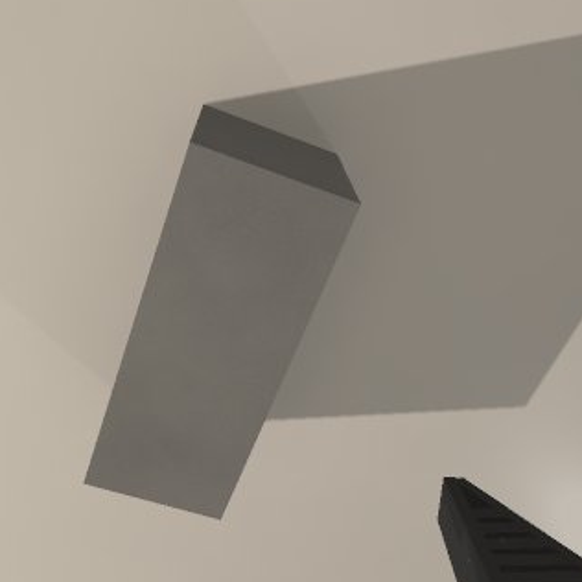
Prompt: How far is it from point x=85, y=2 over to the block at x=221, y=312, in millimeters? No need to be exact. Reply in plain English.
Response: Roughly 94 millimetres in a straight line.

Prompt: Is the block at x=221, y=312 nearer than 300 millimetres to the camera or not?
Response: yes

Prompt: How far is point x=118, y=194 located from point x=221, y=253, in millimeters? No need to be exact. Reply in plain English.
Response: approx 62 millimetres

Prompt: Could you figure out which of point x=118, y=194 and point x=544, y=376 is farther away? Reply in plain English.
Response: Point x=544, y=376, it's more distant.

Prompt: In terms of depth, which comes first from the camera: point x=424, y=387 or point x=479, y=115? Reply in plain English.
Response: Point x=479, y=115 is in front.

